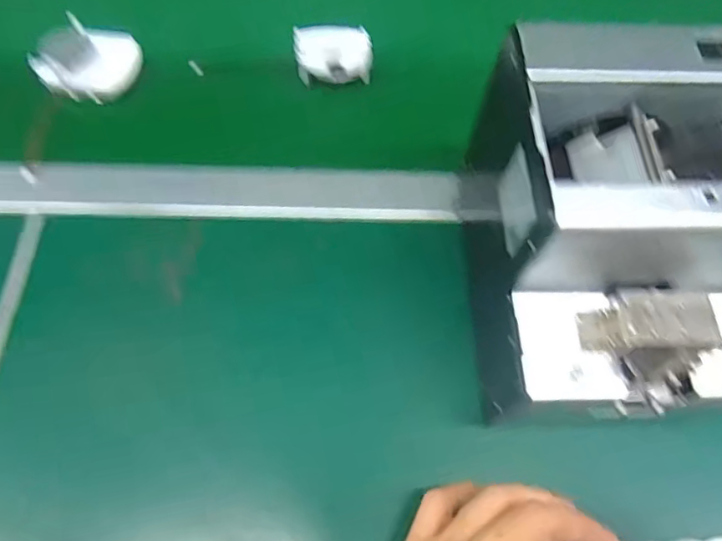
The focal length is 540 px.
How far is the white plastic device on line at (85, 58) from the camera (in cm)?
44.1
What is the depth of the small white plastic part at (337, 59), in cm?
45.7
